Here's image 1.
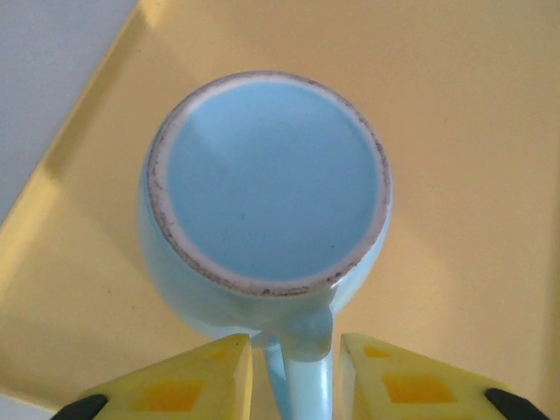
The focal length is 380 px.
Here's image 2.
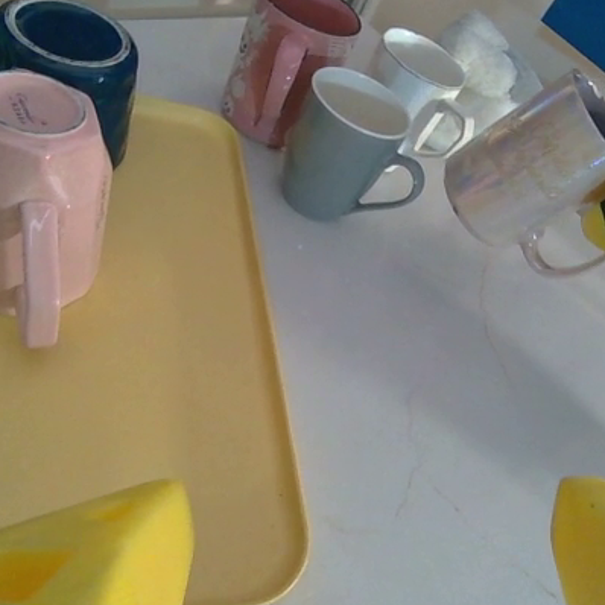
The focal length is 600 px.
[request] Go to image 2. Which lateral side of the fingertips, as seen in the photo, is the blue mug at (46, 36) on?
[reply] left
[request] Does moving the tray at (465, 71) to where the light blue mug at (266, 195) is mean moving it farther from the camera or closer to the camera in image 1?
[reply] closer
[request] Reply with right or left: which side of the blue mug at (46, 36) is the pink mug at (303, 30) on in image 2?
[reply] right
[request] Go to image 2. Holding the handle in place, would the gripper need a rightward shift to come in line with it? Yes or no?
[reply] No
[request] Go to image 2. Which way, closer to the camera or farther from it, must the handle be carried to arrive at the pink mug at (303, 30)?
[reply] farther
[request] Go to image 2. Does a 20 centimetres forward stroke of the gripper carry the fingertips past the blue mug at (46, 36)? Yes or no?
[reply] No
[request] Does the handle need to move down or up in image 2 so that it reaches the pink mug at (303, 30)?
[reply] up
